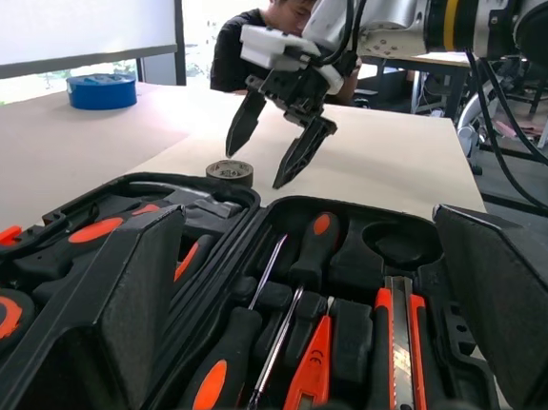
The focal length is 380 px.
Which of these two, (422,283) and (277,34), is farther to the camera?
(277,34)

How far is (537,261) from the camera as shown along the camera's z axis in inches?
2.59

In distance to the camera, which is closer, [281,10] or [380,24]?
[380,24]

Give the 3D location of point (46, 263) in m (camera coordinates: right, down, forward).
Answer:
(-0.136, 0.035, 0.227)

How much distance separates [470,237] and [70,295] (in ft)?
0.266

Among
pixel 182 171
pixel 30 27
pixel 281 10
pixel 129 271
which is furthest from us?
pixel 281 10

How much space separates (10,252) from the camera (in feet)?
0.764

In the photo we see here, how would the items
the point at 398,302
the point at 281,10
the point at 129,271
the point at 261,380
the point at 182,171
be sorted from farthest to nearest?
the point at 281,10, the point at 182,171, the point at 398,302, the point at 261,380, the point at 129,271

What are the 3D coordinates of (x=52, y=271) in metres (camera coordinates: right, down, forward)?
(-0.128, 0.039, 0.221)

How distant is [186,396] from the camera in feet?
0.523

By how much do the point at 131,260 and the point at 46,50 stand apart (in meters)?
1.077

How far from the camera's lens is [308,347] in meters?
0.189

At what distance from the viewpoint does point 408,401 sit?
16.5 cm

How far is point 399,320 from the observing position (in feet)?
0.690

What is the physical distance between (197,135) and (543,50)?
41.2 cm

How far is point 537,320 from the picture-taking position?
0.062 meters

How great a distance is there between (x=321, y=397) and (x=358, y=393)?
2.2 centimetres

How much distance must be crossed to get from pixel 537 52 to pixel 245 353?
29.5 cm

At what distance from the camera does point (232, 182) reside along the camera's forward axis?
14.79 inches

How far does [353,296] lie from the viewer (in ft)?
0.772

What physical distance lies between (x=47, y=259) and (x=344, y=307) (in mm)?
180

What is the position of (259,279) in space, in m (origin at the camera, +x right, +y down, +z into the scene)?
(-0.009, 0.047, 0.240)

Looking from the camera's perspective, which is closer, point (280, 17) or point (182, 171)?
point (182, 171)
